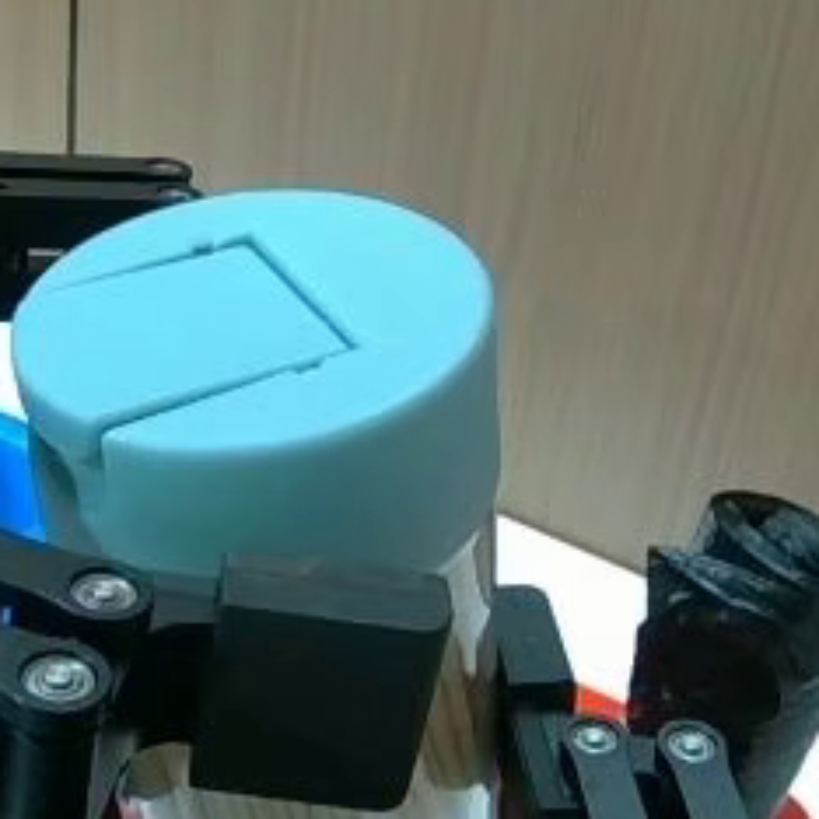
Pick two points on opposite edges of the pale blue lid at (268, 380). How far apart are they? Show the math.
True size: about 4.2 cm
Opposite edges: (19, 385), (495, 377)
Size in pixels = sqrt((495 - 19)^2 + (385 - 377)^2) = 476 px
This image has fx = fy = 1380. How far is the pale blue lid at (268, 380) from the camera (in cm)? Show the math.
Depth = focal length * true size / size in pixels = 1380 * 4.2 / 476 = 12.2 cm
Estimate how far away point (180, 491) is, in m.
0.112
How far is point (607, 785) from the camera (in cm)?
13.1
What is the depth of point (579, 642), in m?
0.550
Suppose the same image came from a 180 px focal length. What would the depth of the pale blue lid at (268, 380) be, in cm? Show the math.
Depth = focal length * true size / size in pixels = 180 * 4.2 / 476 = 1.6 cm
